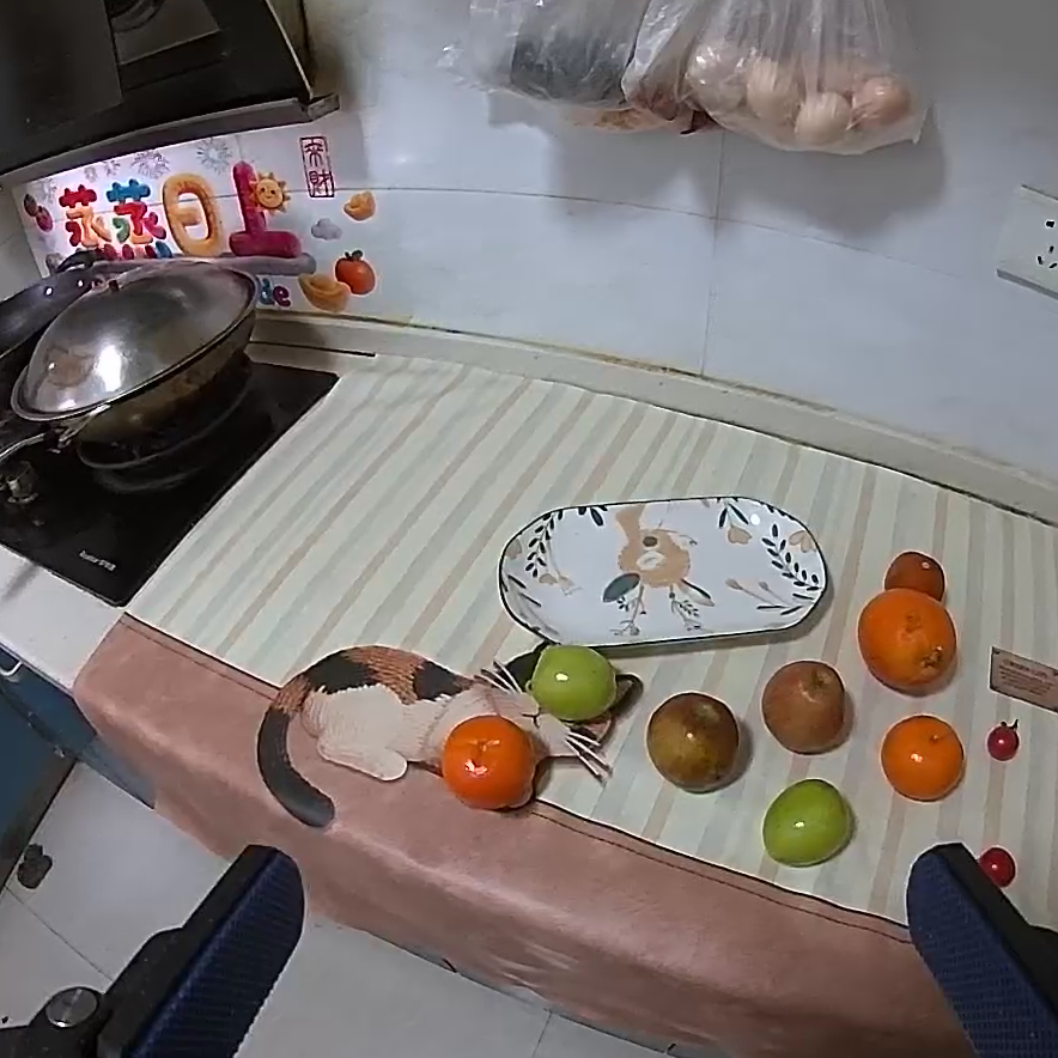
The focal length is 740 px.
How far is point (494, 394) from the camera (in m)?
0.795
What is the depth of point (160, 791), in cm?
62.4
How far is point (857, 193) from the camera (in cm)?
52.8
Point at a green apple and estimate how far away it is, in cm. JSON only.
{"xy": [808, 824], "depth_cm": 44.6}
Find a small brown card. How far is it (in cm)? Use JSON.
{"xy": [1020, 678], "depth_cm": 56.5}
